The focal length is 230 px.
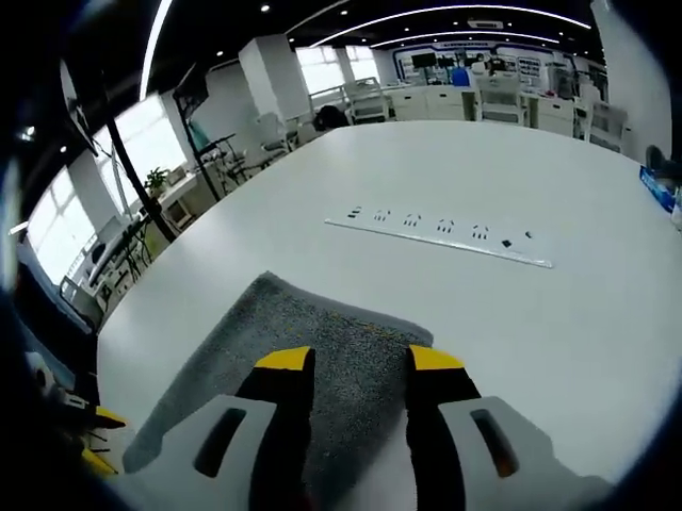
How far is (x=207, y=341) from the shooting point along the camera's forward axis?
173mm

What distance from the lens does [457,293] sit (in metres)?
0.178

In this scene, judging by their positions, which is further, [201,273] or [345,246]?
[201,273]

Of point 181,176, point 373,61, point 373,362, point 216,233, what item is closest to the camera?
point 373,362

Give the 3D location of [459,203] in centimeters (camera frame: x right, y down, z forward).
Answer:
(14.0, -5.8, 27.0)

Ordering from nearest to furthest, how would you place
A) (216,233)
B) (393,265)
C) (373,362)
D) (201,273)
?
(373,362) → (393,265) → (201,273) → (216,233)

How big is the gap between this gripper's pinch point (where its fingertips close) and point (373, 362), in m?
0.017

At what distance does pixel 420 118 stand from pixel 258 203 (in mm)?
2327

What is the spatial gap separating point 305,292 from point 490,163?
37.7cm

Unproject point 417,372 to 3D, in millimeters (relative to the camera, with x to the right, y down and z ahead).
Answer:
(27, 52, 82)

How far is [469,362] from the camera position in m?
0.131

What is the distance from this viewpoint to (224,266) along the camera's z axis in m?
0.304

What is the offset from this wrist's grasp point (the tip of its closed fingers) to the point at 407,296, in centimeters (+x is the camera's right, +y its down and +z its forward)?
(3.6, -1.3, 6.3)

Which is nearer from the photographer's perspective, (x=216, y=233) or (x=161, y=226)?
(x=216, y=233)

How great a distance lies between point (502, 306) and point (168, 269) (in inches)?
22.20

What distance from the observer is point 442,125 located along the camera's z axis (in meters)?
0.585

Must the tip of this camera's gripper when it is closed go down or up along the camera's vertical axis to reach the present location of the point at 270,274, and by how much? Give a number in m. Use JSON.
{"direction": "up", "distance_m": 0.028}

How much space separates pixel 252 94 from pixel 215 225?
4574mm

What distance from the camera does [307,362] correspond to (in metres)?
0.087

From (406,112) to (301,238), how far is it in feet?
8.148

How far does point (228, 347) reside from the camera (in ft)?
0.541

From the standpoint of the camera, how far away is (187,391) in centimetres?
13.6

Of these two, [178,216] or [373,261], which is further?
[178,216]

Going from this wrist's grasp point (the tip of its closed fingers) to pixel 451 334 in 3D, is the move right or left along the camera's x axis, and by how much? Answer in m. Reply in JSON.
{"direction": "right", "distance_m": 0.064}

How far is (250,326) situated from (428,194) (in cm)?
27.8

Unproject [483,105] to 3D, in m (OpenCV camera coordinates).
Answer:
(1.278, -1.401, 1.620)

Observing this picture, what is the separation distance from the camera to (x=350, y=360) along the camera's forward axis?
0.135 metres
